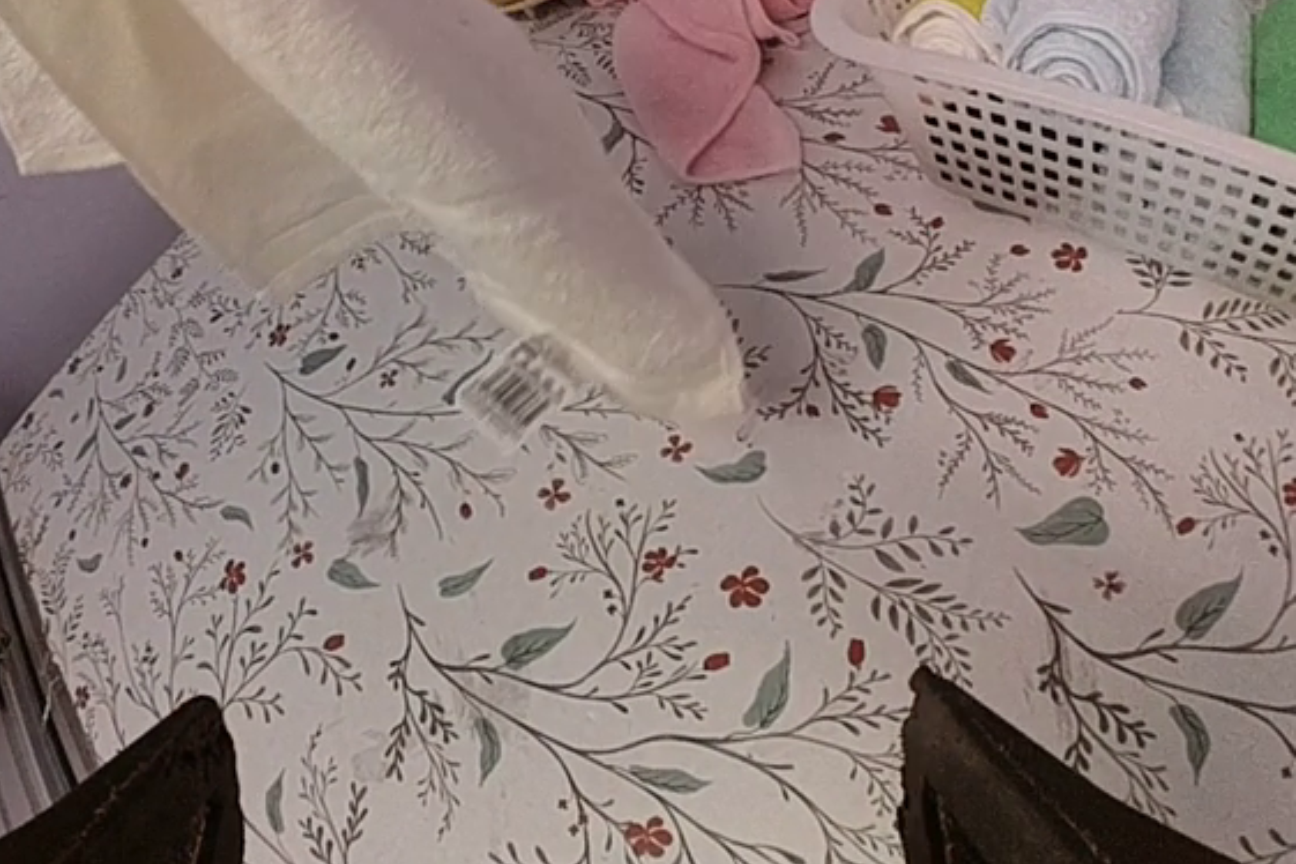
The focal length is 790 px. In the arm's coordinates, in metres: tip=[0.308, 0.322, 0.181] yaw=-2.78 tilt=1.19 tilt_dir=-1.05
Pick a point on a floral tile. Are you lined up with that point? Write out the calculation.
Floral tile: at (590, 664)
Where the gripper would land if it went straight down: (773, 828)
Offset right in the picture ~ -0.060 m
Offset up in the picture ~ 0.070 m
Picture right, in the arm's axes = (cos(yaw), sin(yaw)) = (cos(-2.78), sin(-2.78)) = (-0.935, -0.354)
Picture up, in the arm's axes = (-sin(yaw), cos(yaw)) = (0.354, -0.935)
Move = offset right * picture right + offset up * picture up = -0.060 * (-0.935, -0.354) + 0.070 * (0.354, -0.935) = (0.081, -0.044) m
Target = tip + move = (0.308, 0.322) + (0.081, -0.044) = (0.389, 0.278) m
Distance to move = sqrt(0.081**2 + (-0.044)**2) = 0.092 m
Lined up (within 0.02 m)? 0.092 >= 0.02, so no
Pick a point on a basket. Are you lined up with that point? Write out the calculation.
Basket: at (1190, 195)
Where the gripper would land if it went straight down: (773, 828)
Offset right in the picture ~ 0.199 m
Offset up in the picture ~ 0.155 m
Picture right, in the arm's axes = (cos(yaw), sin(yaw)) = (cos(-2.78), sin(-2.78)) = (-0.935, -0.354)
Picture up, in the arm's axes = (-sin(yaw), cos(yaw)) = (0.354, -0.935)
Move = offset right * picture right + offset up * picture up = 0.199 * (-0.935, -0.354) + 0.155 * (0.354, -0.935) = (-0.131, -0.215) m
Target = tip + move = (0.308, 0.322) + (-0.131, -0.215) = (0.177, 0.107) m
Distance to move = sqrt((-0.131)**2 + (-0.215)**2) = 0.252 m
Lined up (within 0.02 m)? 0.252 >= 0.02, so no
